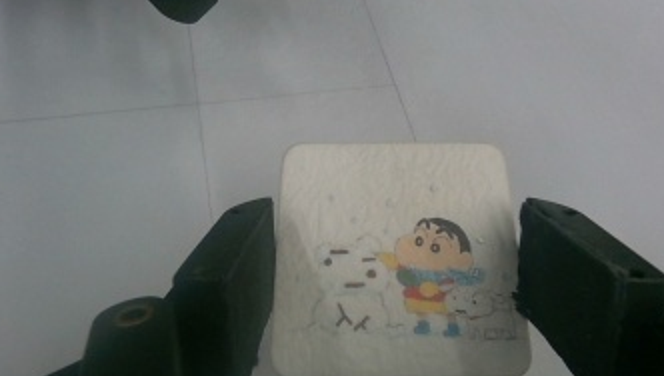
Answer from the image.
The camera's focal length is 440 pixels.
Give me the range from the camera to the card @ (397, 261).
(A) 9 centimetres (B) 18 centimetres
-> A
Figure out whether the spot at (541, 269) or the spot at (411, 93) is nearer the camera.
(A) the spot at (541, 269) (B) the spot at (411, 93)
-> A
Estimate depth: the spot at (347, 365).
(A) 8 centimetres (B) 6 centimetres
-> A
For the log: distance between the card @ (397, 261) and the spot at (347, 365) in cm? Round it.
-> 2 centimetres
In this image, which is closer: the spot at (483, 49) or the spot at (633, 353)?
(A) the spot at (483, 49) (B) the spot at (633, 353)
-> B
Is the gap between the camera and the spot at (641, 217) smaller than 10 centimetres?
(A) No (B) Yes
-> A
